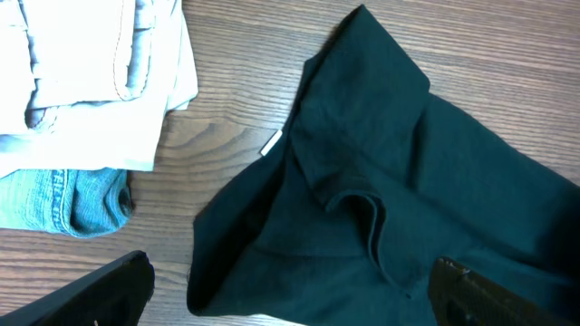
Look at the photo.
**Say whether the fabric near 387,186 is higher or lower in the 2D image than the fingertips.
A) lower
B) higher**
B

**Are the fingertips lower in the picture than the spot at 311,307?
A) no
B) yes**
A

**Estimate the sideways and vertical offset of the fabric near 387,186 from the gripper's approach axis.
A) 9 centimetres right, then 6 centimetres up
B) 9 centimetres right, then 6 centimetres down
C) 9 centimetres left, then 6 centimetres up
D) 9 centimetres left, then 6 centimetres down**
B

